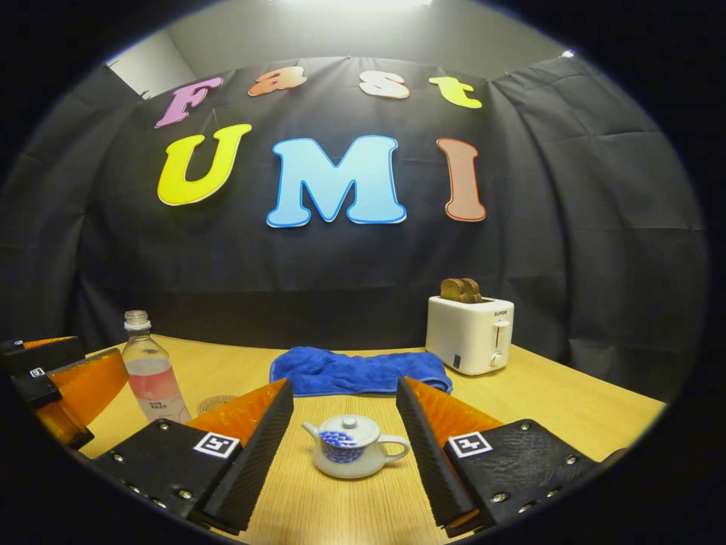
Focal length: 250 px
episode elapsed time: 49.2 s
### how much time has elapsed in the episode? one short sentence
The episode has been running for 49.2 s.

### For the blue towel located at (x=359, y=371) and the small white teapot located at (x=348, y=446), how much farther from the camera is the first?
about 10.4 inches

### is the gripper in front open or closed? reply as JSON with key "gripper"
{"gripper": "open"}

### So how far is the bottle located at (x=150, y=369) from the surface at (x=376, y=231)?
about 23.4 inches

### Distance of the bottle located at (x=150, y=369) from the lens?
about 5.7 inches

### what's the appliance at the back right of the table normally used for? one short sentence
It's used for toasting slices of bread.

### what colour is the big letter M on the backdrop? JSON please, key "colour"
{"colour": "light blue"}

